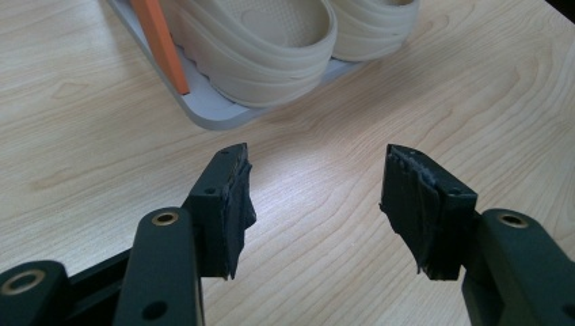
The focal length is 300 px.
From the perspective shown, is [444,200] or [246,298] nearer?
[444,200]

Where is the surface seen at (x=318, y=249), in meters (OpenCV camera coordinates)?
(0.019, 0.053, 0.183)

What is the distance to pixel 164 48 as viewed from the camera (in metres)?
0.179

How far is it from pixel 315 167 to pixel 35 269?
16.8cm

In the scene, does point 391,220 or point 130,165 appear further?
point 130,165

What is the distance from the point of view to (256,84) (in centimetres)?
18.3

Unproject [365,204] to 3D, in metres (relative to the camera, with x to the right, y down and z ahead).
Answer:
(0.054, 0.029, 0.206)

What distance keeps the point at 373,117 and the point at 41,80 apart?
239mm

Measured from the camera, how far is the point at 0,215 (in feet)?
0.498

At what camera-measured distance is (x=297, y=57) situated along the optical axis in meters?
0.171

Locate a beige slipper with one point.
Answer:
[271, 41]

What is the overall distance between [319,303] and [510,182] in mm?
199

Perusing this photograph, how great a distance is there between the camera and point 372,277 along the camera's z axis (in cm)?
18.3

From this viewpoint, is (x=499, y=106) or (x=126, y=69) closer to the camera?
(x=126, y=69)

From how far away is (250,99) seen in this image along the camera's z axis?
0.195m

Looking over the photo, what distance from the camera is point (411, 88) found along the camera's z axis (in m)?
0.273

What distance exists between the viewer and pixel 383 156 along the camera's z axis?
22.8cm

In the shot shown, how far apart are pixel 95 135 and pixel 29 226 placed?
0.061 metres
